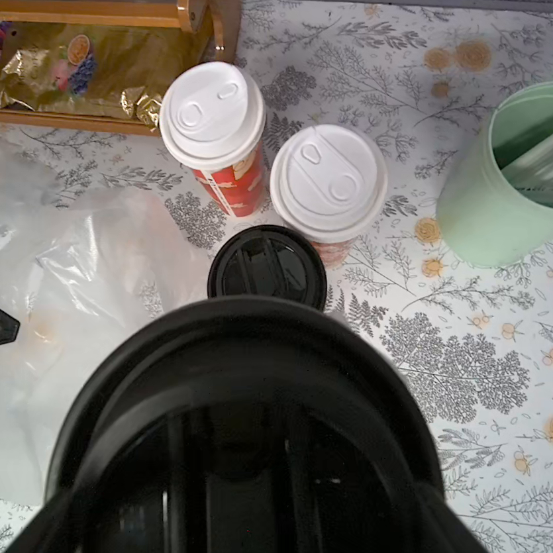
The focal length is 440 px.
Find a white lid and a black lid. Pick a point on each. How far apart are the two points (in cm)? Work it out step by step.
White lid: pixel (330, 177), depth ≈ 33.2 cm
Black lid: pixel (268, 263), depth ≈ 32.0 cm
Offset in the image plane ≈ 7.6 cm
Depth offset = 33.2 − 32.0 = 1.2 cm
Distance = √(offset in the image plane² + depth offset²) = √(7.6² + 1.2²) = 7.7 cm
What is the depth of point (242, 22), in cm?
59.4
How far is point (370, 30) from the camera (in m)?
0.56
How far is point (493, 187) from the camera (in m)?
0.35
